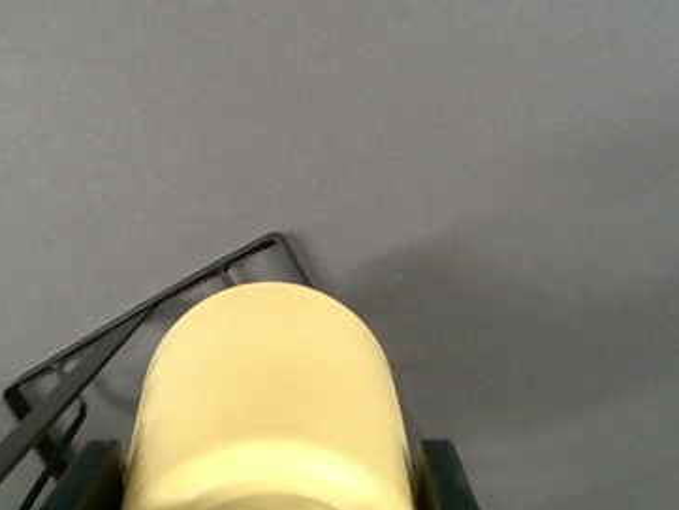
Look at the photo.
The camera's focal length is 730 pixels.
Q: Could you work out the distance between the surface at (106,96) and the surface at (326,486)?
A: 209 millimeters.
Q: From where this photo was taken, how far away is the surface at (32,162)?
A: 287 millimeters.
Q: Give me the difference in range between the surface at (482,245) and the small yellow plastic cup at (266,478), the first being farther. (Use 'N/A' if it's out of view.)
A: 171 millimeters.
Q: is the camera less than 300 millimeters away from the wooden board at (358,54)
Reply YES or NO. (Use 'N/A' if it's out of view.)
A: N/A
